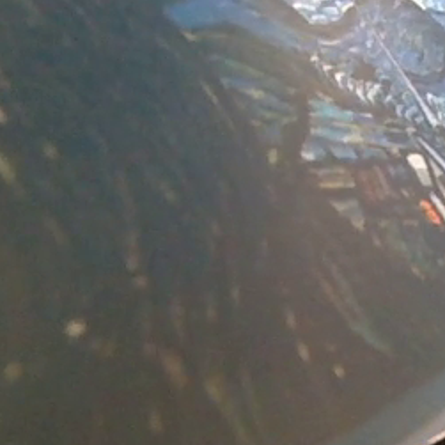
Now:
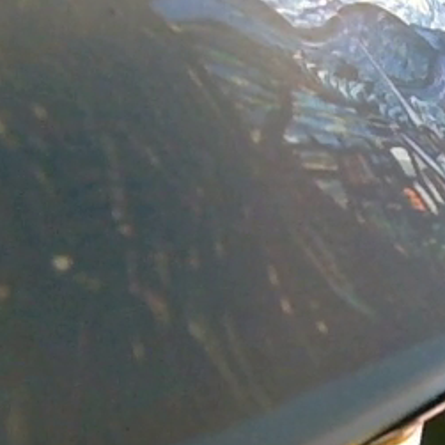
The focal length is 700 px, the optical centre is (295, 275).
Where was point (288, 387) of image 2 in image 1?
moved
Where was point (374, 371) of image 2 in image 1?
moved
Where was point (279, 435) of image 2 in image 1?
moved
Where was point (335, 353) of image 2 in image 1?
moved
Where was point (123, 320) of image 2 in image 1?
moved
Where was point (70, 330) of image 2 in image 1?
moved
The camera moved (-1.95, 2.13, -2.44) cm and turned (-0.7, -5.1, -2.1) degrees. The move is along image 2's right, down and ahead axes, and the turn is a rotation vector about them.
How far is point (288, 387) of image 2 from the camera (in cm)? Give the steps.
In image 1: it moved, so can't triangulate
Depth by eye ≈ 5.9 cm
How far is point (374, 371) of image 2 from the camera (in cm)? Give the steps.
In image 1: it moved, so can't triangulate
Depth by eye ≈ 6.7 cm
